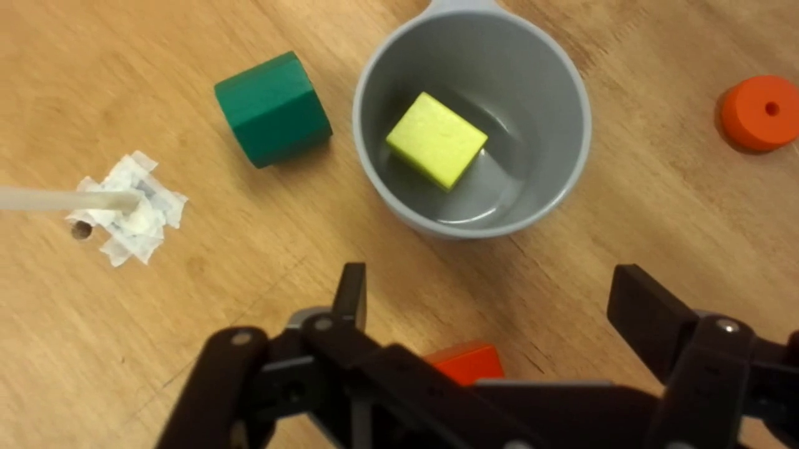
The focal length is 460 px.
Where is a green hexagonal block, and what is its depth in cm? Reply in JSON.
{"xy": [274, 112], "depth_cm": 18.3}
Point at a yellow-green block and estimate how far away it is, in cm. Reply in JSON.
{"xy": [437, 138], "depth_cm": 18.8}
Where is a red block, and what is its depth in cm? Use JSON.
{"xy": [470, 363], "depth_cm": 17.7}
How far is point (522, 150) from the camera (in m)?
0.216
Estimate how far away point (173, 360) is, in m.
0.202
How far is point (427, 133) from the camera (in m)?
0.188
